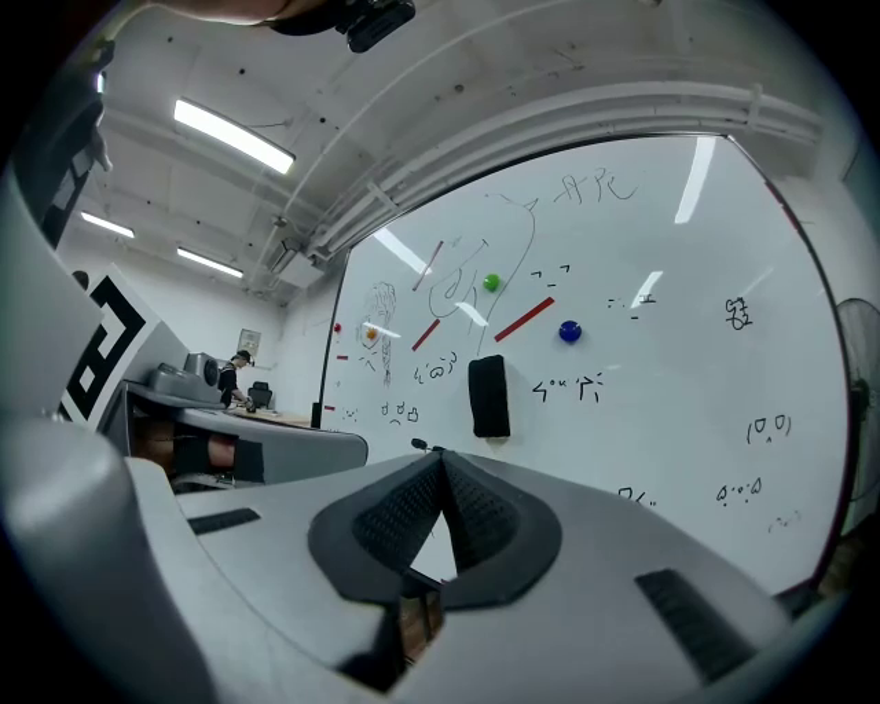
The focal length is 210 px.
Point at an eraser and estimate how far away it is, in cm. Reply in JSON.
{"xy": [488, 398], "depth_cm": 28.2}
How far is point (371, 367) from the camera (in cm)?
47.2
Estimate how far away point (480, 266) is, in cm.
36.5
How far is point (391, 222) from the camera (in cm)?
58.8
